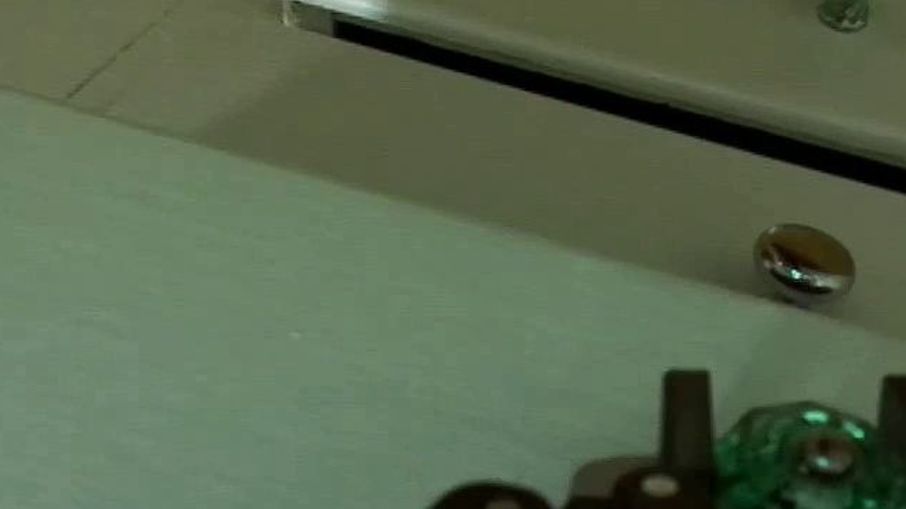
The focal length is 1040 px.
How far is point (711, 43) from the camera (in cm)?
41.1
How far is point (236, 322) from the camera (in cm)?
18.6
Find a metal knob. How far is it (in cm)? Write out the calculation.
Position in the image: (803, 263)
Endpoints: (757, 265), (854, 265)
Apparent size = 854 - 757 = 97 px
Actual size ≈ 2.8 cm
Distance from the camera = focal length × actual size / apparent size = 1040 × 2.8 / 97 = 30.0 cm
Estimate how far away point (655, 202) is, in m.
0.35
